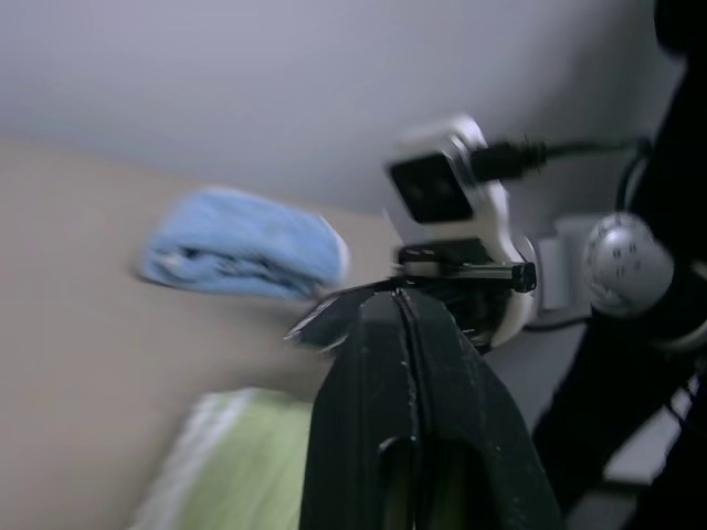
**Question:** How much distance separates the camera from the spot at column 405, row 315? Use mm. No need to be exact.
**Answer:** Its depth is about 79 millimetres.

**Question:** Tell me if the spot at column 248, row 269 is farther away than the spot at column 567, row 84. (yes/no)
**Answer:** No

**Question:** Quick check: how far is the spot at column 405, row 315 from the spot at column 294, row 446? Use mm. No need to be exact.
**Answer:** About 172 millimetres.

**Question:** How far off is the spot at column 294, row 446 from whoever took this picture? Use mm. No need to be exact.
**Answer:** It's 224 millimetres away.

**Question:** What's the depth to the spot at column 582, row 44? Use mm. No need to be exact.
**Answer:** 812 millimetres from the camera.

